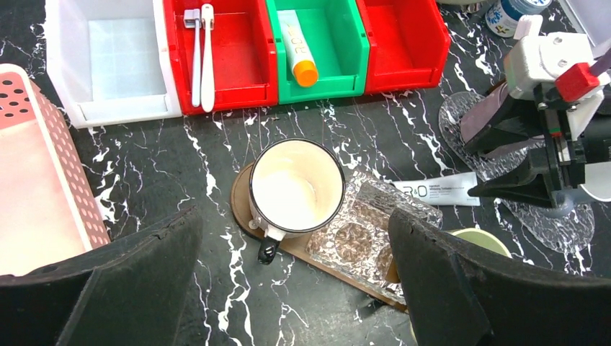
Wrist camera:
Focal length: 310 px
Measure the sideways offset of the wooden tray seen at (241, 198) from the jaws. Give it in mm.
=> 66 millimeters left
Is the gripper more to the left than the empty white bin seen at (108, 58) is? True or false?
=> false
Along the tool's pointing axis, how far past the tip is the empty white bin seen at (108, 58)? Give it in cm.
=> approx. 30.1 centimeters
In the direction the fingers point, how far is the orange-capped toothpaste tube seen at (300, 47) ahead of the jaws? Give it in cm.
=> approx. 29.5 centimeters
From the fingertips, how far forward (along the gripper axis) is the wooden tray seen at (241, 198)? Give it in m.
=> approx. 0.132 meters
